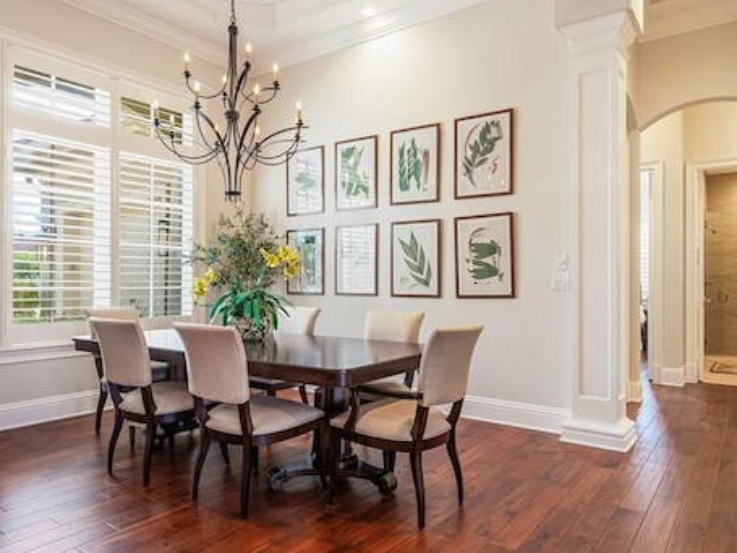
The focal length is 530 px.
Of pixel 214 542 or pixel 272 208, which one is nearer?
pixel 214 542

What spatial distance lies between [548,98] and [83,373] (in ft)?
14.4

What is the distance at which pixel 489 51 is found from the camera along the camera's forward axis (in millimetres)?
4355

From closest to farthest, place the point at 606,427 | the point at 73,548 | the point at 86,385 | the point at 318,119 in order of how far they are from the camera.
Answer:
the point at 73,548 < the point at 606,427 < the point at 86,385 < the point at 318,119

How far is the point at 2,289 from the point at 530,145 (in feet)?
13.6

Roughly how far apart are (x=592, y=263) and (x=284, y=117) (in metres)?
3.50

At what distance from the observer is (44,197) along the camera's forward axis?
13.5 ft

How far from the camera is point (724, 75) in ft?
15.2

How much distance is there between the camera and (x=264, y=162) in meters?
5.72

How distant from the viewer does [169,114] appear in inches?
200

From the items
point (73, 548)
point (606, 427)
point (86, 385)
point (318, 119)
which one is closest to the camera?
point (73, 548)

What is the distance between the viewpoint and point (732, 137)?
20.4ft

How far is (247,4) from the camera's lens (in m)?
4.83

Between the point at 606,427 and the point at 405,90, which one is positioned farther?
the point at 405,90

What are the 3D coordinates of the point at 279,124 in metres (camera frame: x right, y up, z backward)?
(-0.97, 1.65, -5.72)

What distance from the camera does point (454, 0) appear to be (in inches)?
177

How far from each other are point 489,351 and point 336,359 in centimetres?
204

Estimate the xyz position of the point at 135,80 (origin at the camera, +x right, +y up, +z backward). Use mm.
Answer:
(-2139, 1793, -4797)

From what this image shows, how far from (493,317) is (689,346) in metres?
3.04

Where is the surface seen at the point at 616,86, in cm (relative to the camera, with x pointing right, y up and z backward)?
(169, 129, -370)

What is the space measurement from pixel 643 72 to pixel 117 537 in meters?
5.42

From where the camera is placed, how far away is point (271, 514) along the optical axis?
2555mm

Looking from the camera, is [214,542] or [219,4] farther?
[219,4]
